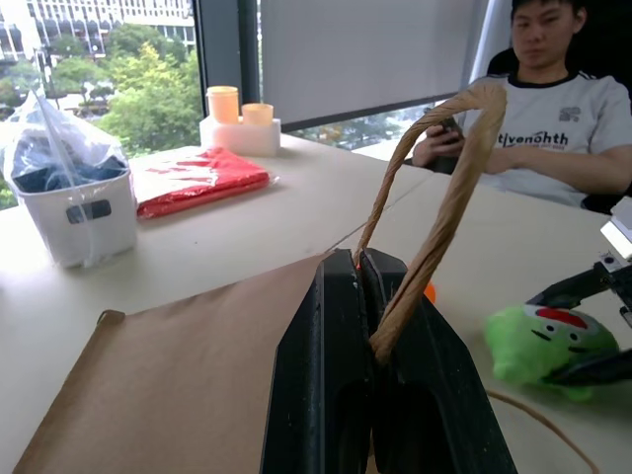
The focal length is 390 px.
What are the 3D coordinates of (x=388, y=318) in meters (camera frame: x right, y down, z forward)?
(0.011, 0.012, 0.062)

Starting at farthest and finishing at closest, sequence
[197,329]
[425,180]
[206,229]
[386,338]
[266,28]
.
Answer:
1. [266,28]
2. [425,180]
3. [206,229]
4. [197,329]
5. [386,338]

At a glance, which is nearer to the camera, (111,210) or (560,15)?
(111,210)

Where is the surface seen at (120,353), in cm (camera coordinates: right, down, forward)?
(-14.8, 8.6, 29.4)

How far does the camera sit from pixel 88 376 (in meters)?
0.273

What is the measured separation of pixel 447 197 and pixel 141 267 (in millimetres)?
404

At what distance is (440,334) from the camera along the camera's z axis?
64 mm

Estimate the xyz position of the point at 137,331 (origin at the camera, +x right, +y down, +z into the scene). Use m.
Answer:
(-0.145, 0.074, 0.315)

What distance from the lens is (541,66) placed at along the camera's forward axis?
2.995 feet

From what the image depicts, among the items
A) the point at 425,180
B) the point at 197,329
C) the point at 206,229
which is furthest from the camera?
the point at 425,180

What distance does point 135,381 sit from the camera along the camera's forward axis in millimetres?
270

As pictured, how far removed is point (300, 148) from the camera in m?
0.802

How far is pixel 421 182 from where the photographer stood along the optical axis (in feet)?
2.220

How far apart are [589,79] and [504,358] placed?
0.923 m

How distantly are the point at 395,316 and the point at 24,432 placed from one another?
0.288 meters

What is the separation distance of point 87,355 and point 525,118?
3.304 feet

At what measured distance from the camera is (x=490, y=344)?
30.8 cm

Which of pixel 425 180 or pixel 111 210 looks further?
pixel 425 180

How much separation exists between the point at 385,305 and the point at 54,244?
419 mm

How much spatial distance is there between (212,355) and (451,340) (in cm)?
25.8

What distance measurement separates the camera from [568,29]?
2.843 feet

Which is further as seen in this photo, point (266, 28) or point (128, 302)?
point (266, 28)

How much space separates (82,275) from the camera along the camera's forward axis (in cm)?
39.4
